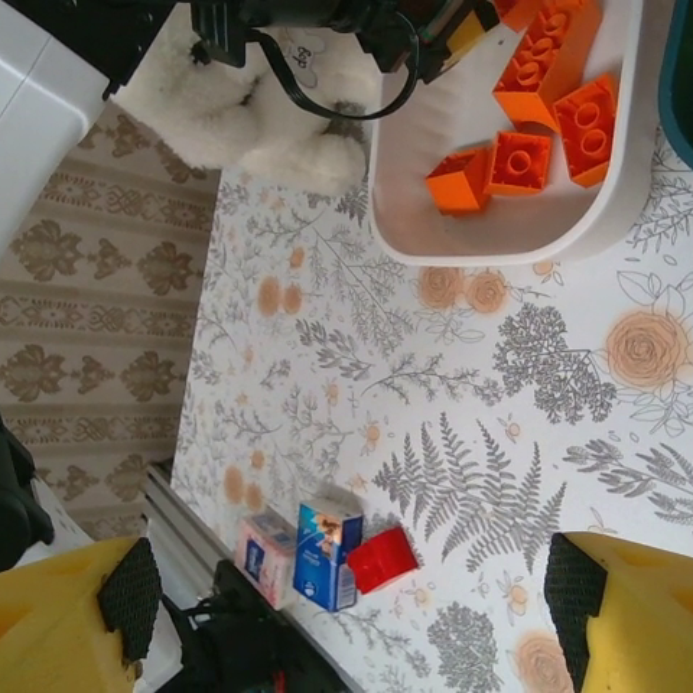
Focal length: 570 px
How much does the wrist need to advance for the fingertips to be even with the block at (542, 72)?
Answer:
27.7 centimetres
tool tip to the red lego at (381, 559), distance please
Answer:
33.3 centimetres
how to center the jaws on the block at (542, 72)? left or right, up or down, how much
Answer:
right by 11.0 centimetres, then up by 7.8 centimetres
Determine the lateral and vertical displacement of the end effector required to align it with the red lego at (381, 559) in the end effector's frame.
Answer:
right by 2.6 centimetres, then down by 23.8 centimetres
